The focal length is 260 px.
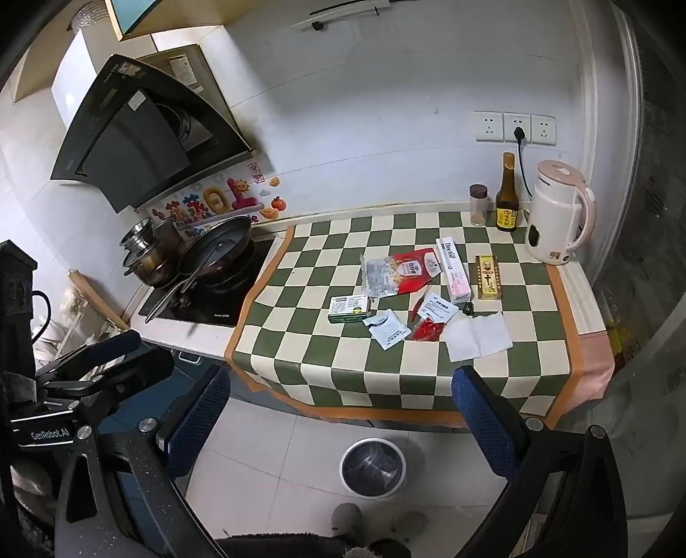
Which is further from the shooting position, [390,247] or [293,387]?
[390,247]

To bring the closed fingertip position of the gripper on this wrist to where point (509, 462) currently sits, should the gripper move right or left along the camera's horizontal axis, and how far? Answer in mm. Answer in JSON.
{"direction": "right", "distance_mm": 54}

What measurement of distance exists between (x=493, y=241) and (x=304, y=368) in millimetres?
613

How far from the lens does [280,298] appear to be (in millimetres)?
748

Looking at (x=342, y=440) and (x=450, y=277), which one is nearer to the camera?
(x=450, y=277)

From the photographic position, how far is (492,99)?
0.49 metres

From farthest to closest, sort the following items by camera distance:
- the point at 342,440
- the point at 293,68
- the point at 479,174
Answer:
the point at 342,440 > the point at 479,174 > the point at 293,68

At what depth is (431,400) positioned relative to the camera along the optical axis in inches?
20.91

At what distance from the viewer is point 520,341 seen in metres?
0.45

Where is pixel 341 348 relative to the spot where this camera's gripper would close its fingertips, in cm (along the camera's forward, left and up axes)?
(44.9, 0.0, -9.0)

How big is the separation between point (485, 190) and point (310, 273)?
0.58m

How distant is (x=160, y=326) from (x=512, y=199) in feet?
4.27

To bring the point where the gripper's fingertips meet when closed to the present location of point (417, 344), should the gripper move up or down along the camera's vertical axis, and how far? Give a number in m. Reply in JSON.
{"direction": "down", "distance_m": 0.074}

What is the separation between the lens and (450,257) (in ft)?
2.16

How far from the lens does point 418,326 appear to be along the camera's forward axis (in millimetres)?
560

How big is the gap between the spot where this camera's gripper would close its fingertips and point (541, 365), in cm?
49.2

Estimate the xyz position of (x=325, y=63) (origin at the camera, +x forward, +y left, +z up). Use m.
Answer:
(0.533, 0.045, 0.630)

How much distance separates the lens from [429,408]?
56.0 centimetres

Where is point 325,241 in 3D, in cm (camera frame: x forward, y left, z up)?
(87.5, 5.4, 16.4)

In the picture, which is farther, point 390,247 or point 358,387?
point 390,247

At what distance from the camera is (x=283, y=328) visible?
667mm

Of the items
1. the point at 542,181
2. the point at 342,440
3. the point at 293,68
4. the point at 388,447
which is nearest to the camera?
the point at 542,181

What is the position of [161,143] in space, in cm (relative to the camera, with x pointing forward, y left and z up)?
(52.5, 50.1, 41.0)

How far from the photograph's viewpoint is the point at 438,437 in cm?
101.2

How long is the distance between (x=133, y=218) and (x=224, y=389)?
1355mm

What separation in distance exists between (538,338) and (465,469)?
2.657ft

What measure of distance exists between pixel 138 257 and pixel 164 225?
0.19 metres
